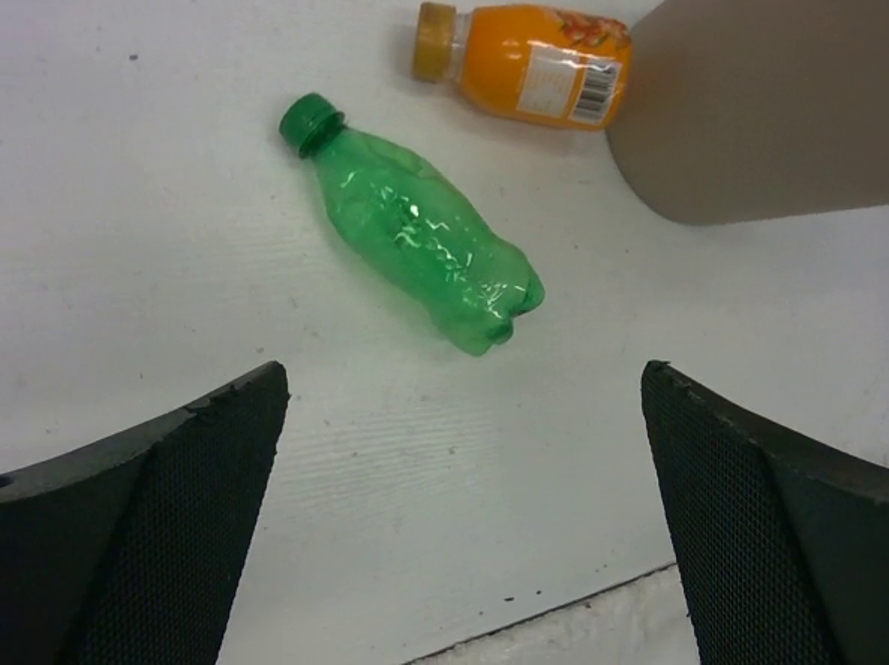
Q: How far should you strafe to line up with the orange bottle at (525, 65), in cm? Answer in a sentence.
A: The arm's lateral step to align the jaws with the orange bottle at (525, 65) is 2.9 cm to the right.
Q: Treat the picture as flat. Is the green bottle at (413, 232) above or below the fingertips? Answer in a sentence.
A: In the picture, the green bottle at (413, 232) is above the fingertips.
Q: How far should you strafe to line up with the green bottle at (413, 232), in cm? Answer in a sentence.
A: The arm's lateral step to align the jaws with the green bottle at (413, 232) is 2.9 cm to the left.
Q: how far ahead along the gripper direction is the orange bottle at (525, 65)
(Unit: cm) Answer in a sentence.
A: Moving straight along its axis, the tool tip reaches the level of the orange bottle at (525, 65) after 22.4 cm.
